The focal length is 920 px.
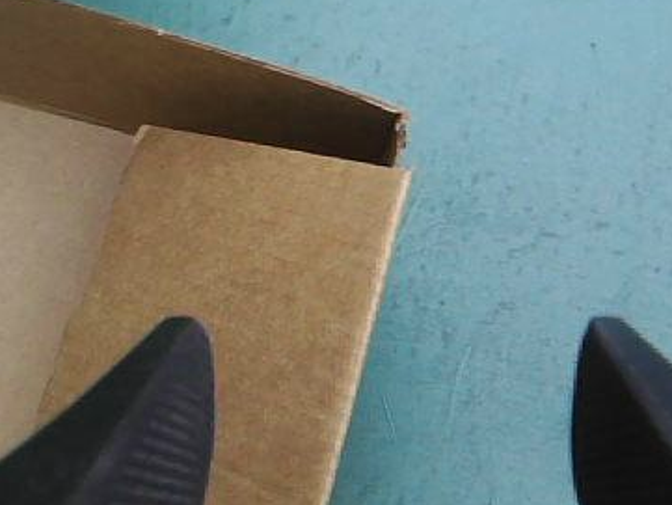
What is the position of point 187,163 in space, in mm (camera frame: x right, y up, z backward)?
(-40, 24, -250)

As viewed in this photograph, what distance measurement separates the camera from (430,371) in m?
0.339

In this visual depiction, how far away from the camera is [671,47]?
1.144 feet

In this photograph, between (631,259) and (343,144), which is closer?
(343,144)

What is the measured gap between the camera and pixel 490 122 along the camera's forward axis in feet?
1.133

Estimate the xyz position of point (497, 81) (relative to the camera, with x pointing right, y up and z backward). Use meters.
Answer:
(0.062, 0.066, -0.346)

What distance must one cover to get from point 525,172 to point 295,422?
0.163 meters

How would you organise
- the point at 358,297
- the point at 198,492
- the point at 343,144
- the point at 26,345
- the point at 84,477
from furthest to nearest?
the point at 26,345
the point at 343,144
the point at 358,297
the point at 198,492
the point at 84,477

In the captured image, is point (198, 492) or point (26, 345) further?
point (26, 345)

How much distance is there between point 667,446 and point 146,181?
19.2 centimetres

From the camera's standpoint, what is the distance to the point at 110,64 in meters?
0.267

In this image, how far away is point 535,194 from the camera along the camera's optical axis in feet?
1.129

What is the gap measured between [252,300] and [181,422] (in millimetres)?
124

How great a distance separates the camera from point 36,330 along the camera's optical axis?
335 millimetres

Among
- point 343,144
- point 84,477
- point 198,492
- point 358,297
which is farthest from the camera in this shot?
point 343,144

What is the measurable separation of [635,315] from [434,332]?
0.247 feet

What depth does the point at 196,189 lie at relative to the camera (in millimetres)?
247

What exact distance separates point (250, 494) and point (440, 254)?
0.142 metres

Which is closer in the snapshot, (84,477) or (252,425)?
(84,477)

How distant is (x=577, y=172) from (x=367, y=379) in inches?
4.34

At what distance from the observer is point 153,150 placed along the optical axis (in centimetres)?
25.8

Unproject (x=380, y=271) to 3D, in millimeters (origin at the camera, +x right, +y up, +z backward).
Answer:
(10, -4, -215)

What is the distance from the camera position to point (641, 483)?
9.8 cm
